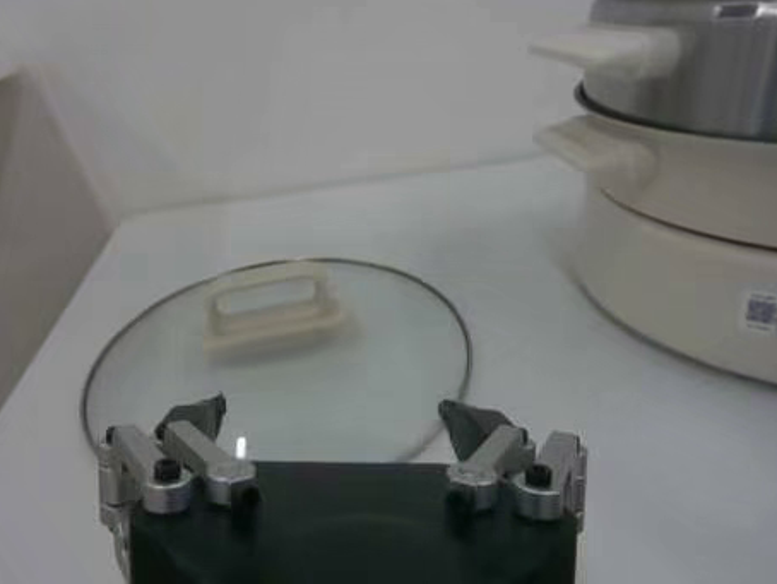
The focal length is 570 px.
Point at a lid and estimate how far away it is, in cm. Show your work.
Pixel: (326, 339)
Opposite edges: (100, 356), (470, 362)
Span in the image = sqrt((470 - 100)^2 + (362 - 356)^2) = 370 px
Actual span: about 28.1 cm
Distance = focal length * actual span / span in the image = 570 * 28.1 / 370 = 43.3 cm
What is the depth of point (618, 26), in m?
0.318
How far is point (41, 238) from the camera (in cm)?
74.3
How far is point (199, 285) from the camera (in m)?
0.520
